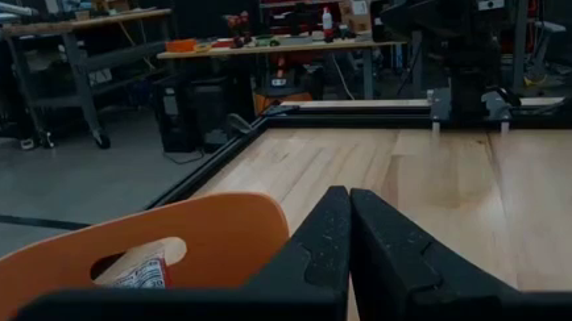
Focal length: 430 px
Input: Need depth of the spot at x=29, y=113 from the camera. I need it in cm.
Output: Around 346.7 centimetres.
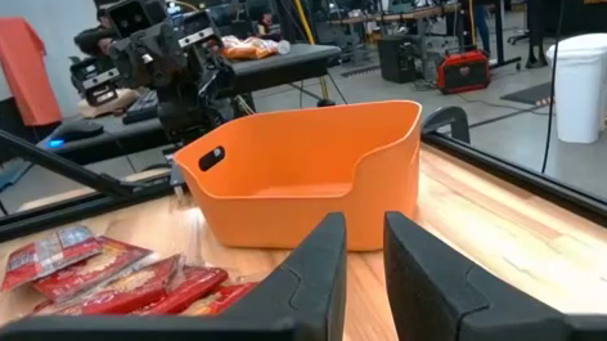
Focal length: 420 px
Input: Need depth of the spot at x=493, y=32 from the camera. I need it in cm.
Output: Around 419.9 centimetres.
